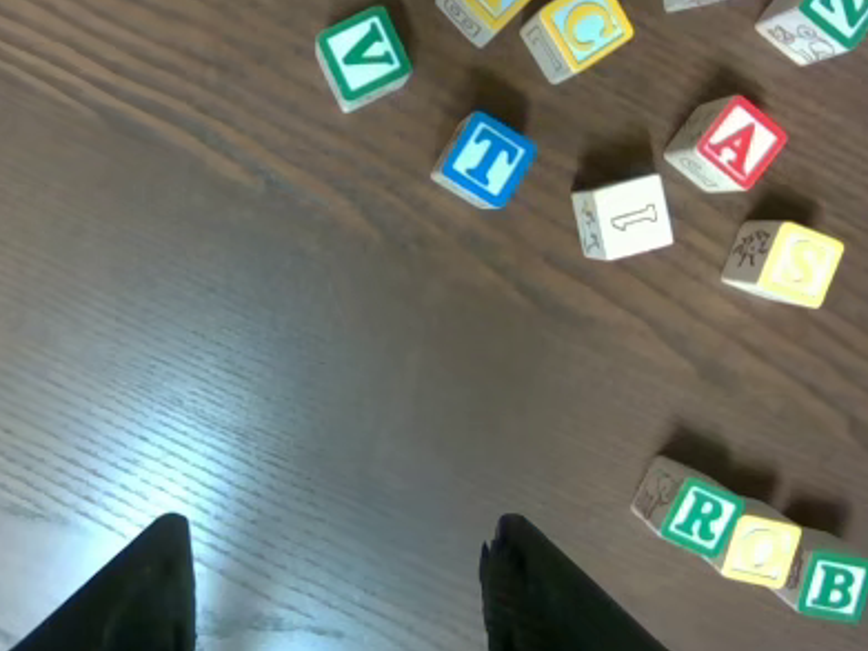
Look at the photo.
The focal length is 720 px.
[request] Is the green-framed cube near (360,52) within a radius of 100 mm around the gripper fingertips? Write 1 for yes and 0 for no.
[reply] 0
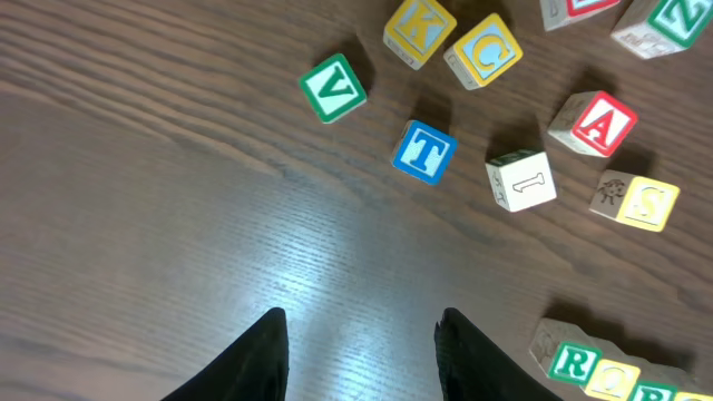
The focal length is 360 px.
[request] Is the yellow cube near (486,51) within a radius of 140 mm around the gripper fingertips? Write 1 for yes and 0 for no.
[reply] 0
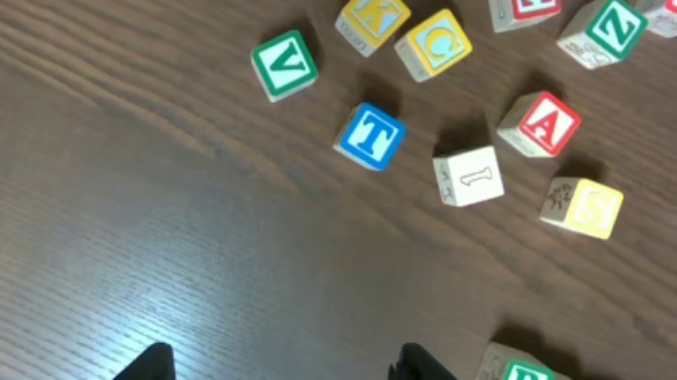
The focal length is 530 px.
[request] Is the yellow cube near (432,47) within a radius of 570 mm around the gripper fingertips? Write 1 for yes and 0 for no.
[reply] 1
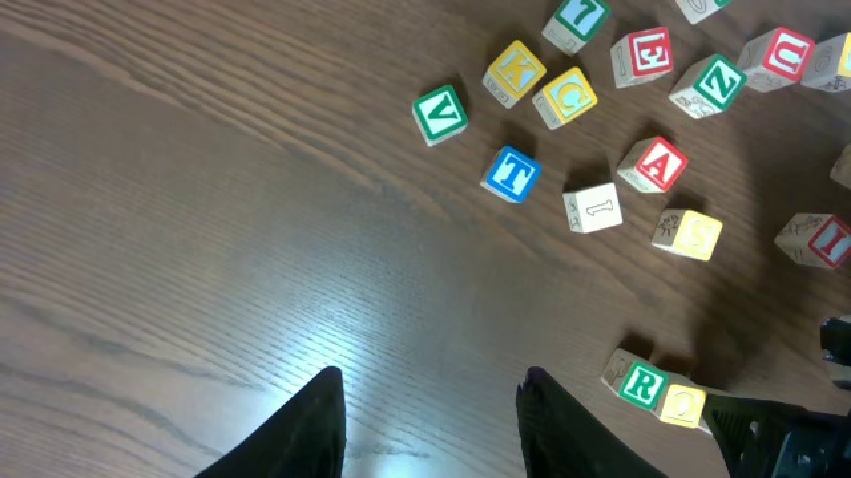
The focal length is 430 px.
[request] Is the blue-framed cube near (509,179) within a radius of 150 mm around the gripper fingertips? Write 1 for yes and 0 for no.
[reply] 0
